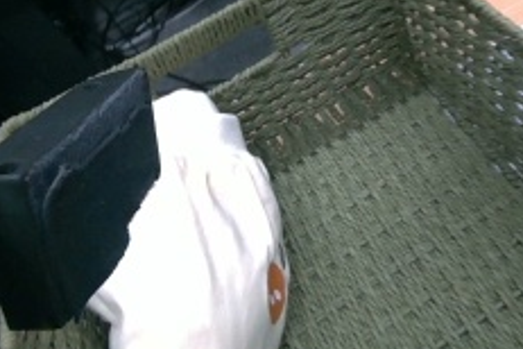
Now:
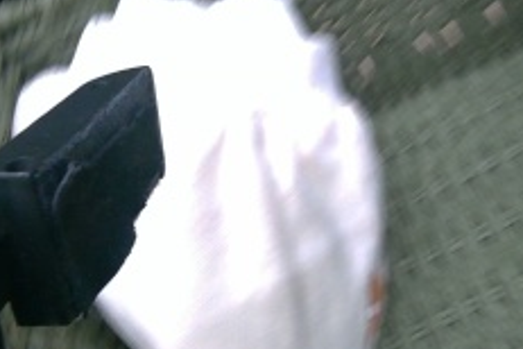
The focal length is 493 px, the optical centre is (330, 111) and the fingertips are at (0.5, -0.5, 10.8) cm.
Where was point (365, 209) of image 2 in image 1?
[265, 221]
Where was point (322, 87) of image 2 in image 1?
[231, 143]
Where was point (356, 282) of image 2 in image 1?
[256, 265]
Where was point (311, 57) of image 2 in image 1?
[220, 122]
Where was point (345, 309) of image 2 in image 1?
[247, 279]
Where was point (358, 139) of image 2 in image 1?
[258, 175]
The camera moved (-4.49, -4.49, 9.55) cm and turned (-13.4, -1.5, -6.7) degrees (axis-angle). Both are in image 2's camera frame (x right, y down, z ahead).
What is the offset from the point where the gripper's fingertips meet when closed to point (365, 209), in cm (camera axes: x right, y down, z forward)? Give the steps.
Match in image 1: (265, 221)
Lens distortion: small
Corrected for the turn = (265, 221) rotated by (13.4, 1.5, 6.7) degrees = (274, 97)
Shift in y = 97 - 209 = -112 px
Pixels from centre = 97 - 111 = -14 px
Depth = (focal length * move down - pixels from centre * move ahead) / shift = (493 * (-4.49) - (-14) * 9.55) / (-112) = (-2213.57 - (-133.7)) / (-112) = -2079.87 / (-112) = 18.6 cm
Right of the camera = (x - centre x) * depth / focal length = (365 - 330) * 18.6 / 493 = 1.3 cm
Down from the camera = (y - centre y) * depth / focal length = (209 - 111) * 18.6 / 493 = 3.7 cm
Offset = (right, down, depth) - fingertips = (1.3, 3.7, 18.6) - (0.5, -0.5, 10.8) = (0.8, 4.2, 7.8) cm
Would closing now pinch that exact spot? no
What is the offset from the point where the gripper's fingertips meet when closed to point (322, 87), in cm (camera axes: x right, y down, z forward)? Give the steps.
Match in image 1: (231, 143)
Lens distortion: small
Corrected for the turn = (231, 143) rotated by (13.4, 1.5, 6.7) degrees = (247, 16)
Shift in x = 247 - 322 = -75 px
Pixels from centre = 247 - 330 = -83 px
Depth = (focal length * move right - pixels from centre * move ahead) / shift = (493 * (-4.49) - (-83) * 9.55) / (-75) = (-2213.57 - (-792.65)) / (-75) = -1420.92 / (-75) = 18.9 cm
Right of the camera = (x - centre x) * depth / focal length = (322 - 330) * 18.9 / 493 = -0.3 cm
Down from the camera = (y - centre y) * depth / focal length = (87 - 111) * 18.9 / 493 = -0.9 cm
Offset = (right, down, depth) - fingertips = (-0.3, -0.9, 18.9) - (0.5, -0.5, 10.8) = (-0.8, -0.4, 8.1) cm
Would closing now pinch that exact spot? no
